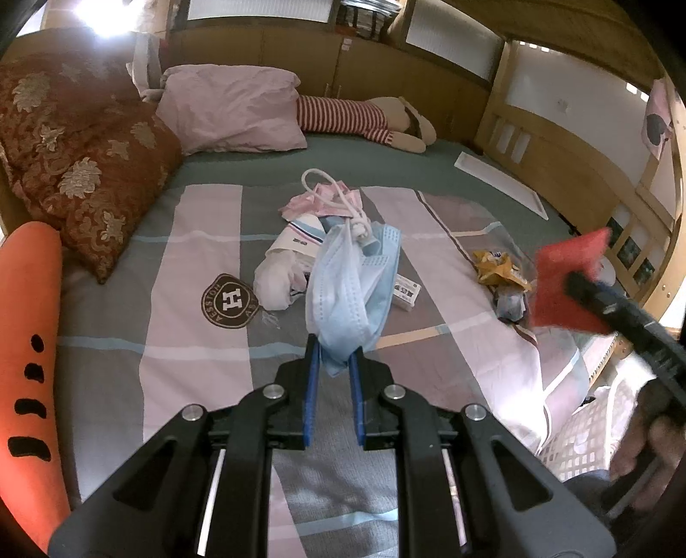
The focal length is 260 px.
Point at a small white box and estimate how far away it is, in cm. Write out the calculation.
Pixel: (406, 293)
Edge pixels: (399, 307), (409, 279)
Size in the image = sqrt((409 - 399)^2 + (307 - 279)^2) = 30 px
Real size ≈ 4.2 cm
Distance = focal length * real size / size in the image = 260 * 4.2 / 30 = 36.4 cm
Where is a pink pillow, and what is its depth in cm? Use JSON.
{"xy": [231, 107], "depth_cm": 62.3}
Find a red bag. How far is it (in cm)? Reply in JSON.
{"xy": [554, 301], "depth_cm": 12.7}
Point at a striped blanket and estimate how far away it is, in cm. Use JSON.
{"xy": [189, 344], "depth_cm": 26.2}
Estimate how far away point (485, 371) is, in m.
0.30
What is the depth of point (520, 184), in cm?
109.8
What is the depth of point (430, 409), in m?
0.07
